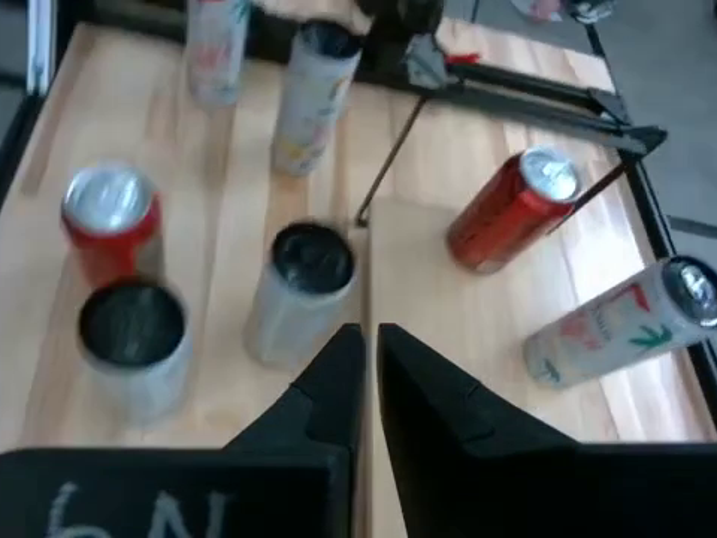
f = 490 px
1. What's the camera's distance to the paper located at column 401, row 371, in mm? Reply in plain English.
No paper in view, so I can't say.
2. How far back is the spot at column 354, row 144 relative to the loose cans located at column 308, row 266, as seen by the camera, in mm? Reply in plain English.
The camera's distance to the spot at column 354, row 144 is greater than its distance to the loose cans located at column 308, row 266 by 269 millimeters.
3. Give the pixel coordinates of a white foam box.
There isn't a white foam box in this view.
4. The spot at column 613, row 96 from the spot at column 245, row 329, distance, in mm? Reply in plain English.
Straight-line distance, the spot at column 613, row 96 to the spot at column 245, row 329: 646 millimeters.
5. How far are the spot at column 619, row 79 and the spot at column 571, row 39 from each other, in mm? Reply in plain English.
The 3D distance between the spot at column 619, row 79 and the spot at column 571, row 39 comes to 305 millimeters.
